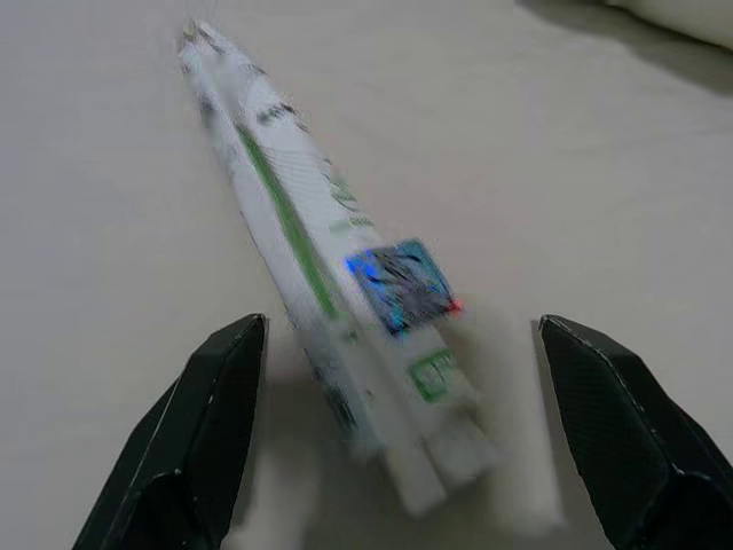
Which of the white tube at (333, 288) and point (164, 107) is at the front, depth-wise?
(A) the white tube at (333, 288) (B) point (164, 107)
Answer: (A) the white tube at (333, 288)
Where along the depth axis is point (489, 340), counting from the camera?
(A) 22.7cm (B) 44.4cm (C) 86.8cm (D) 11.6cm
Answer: (D) 11.6cm
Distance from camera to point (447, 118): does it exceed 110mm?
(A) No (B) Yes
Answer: (B) Yes
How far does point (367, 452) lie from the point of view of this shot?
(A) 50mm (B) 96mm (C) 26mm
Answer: (B) 96mm
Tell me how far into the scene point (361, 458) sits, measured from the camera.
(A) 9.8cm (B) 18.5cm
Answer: (A) 9.8cm
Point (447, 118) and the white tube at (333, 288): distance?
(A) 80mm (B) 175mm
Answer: (A) 80mm
